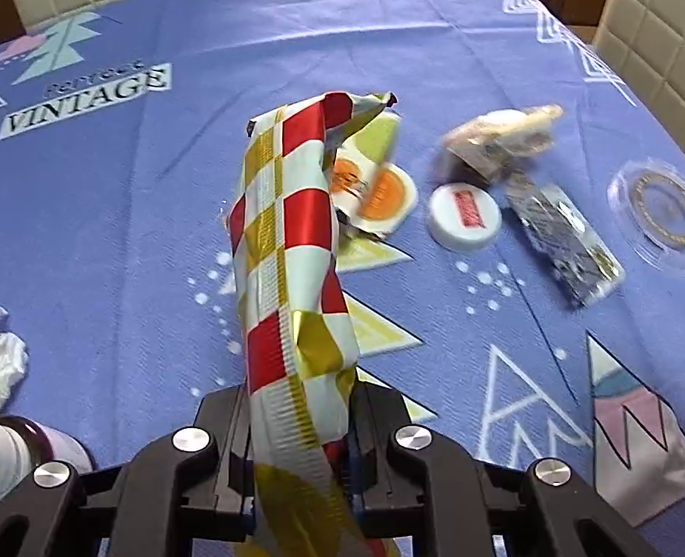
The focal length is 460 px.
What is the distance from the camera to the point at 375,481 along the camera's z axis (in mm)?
74

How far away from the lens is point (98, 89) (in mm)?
327

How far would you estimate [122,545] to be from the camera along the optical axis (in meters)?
0.05

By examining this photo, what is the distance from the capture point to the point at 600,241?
9.21 inches

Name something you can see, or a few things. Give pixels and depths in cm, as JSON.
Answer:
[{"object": "blue tablecloth", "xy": [124, 194], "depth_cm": 26.4}]

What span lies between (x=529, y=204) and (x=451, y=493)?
8.35 inches

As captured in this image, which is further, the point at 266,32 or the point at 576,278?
the point at 266,32

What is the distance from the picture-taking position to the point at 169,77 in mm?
328

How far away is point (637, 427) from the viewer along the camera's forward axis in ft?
0.61

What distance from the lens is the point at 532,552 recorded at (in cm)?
6.2

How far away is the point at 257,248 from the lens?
3.72 inches

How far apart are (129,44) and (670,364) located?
1.647ft

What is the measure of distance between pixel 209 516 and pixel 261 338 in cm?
3.5

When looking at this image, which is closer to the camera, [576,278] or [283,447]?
[283,447]

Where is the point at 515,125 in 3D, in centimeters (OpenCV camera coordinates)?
(9.8, -8.2, 23.1)

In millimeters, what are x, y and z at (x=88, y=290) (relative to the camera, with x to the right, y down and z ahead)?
(-142, 9, 228)

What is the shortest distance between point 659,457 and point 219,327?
0.772 ft

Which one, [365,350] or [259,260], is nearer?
[259,260]
